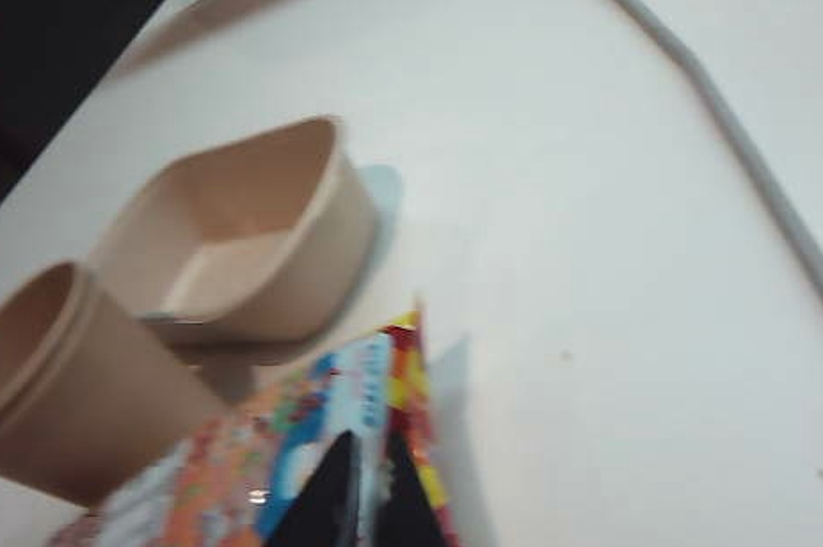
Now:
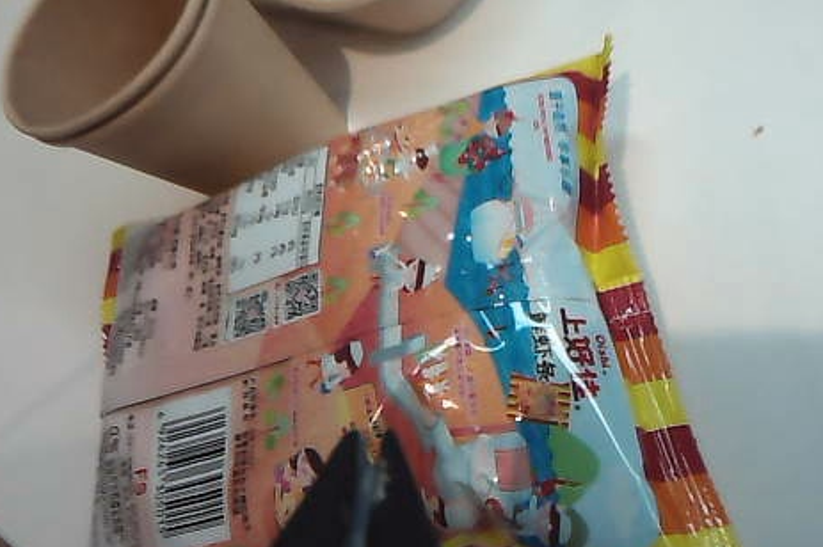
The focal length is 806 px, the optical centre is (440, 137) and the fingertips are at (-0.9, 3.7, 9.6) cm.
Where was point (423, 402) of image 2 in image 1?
out of view
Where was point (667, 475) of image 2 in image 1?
out of view
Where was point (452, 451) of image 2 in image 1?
out of view
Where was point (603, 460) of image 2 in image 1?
out of view
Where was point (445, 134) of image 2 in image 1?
[281, 399]
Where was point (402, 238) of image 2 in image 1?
[228, 496]
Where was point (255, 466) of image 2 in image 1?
out of view
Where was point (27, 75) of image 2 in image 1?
out of view
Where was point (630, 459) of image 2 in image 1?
out of view
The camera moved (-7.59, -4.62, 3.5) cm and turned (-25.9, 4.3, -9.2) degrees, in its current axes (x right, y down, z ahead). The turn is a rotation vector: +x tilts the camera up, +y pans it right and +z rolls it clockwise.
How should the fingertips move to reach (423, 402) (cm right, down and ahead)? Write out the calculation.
In image 1: out of view, so can't triangulate
Estimated depth ≈ 18.4 cm
Right of the camera = (x - centre x) × depth / focal length = (423 - 440) × 18.4 / 806 = -0.4 cm
Down from the camera = (y - centre y) × depth / focal length = (402 - 137) × 18.4 / 806 = 6.0 cm
From the fingertips = (right, down, depth) - fingertips = (-0.4, 6.0, 18.4) - (-0.9, 3.7, 9.6) = (0.5, 2.3, 8.8) cm
Would closing now pinch that exact spot? no
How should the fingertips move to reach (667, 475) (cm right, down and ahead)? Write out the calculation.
In image 1: out of view, so can't triangulate
Estimated depth ≈ 17.8 cm
Right of the camera = (x - centre x) × depth / focal length = (667 - 440) × 17.8 / 806 = 5.0 cm
Down from the camera = (y - centre y) × depth / focal length = (475 - 137) × 17.8 / 806 = 7.5 cm
From the fingertips = (right, down, depth) - fingertips = (5.0, 7.5, 17.8) - (-0.9, 3.7, 9.6) = (5.9, 3.8, 8.2) cm
Would closing now pinch that exact spot? no
